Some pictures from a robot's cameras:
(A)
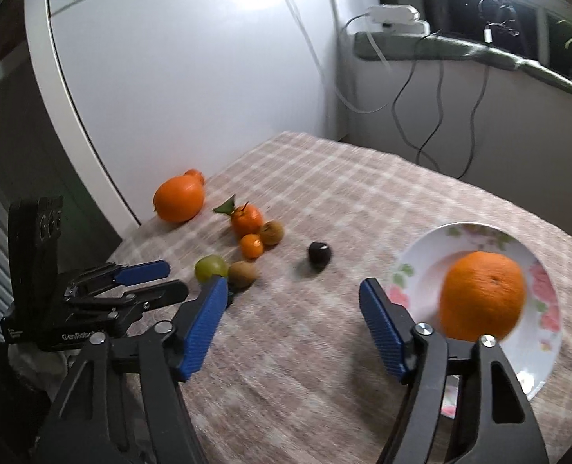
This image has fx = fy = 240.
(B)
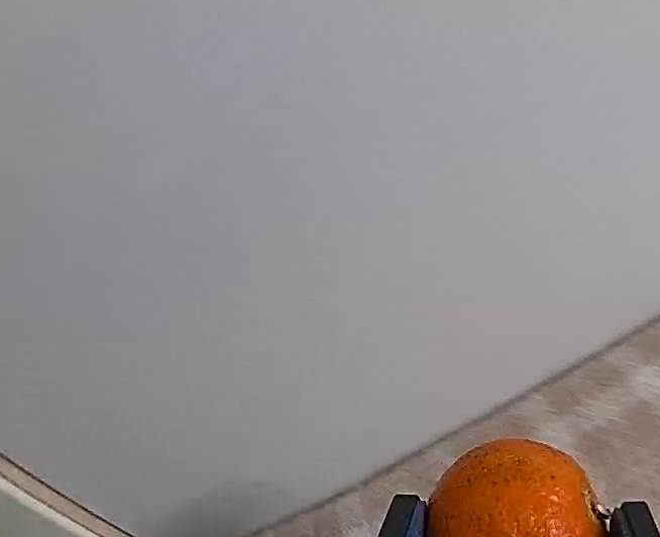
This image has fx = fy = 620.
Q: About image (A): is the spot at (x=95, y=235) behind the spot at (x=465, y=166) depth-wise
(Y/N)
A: N
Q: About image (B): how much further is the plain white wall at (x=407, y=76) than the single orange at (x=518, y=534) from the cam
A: 51 millimetres
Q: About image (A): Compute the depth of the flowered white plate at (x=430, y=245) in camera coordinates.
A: 187 millimetres
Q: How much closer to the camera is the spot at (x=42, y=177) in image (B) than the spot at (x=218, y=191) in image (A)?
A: 224 millimetres
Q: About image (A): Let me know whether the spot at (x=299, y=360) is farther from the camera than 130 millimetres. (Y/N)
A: Y
